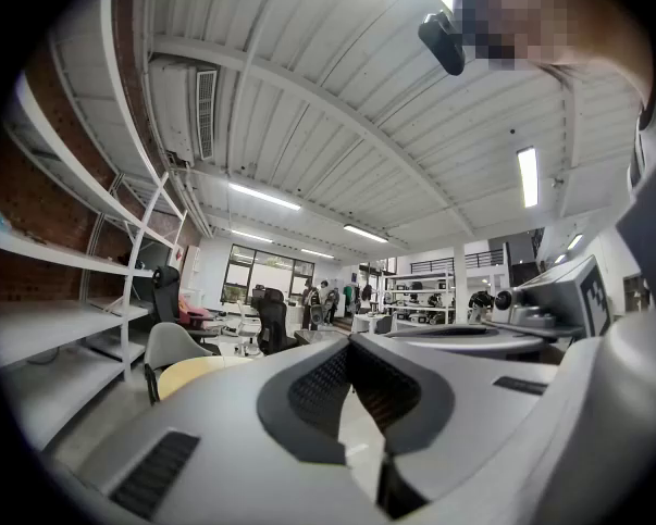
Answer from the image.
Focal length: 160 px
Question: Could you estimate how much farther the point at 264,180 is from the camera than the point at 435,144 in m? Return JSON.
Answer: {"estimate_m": 1.20}

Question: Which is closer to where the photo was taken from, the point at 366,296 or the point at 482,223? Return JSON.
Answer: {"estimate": "point at 482,223"}

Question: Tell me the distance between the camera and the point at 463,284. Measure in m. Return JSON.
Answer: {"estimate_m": 2.97}

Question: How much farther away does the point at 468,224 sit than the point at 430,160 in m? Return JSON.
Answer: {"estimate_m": 0.99}

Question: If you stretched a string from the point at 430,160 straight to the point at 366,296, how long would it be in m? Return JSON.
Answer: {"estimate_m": 3.23}

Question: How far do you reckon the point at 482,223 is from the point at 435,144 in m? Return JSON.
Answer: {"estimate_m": 2.42}

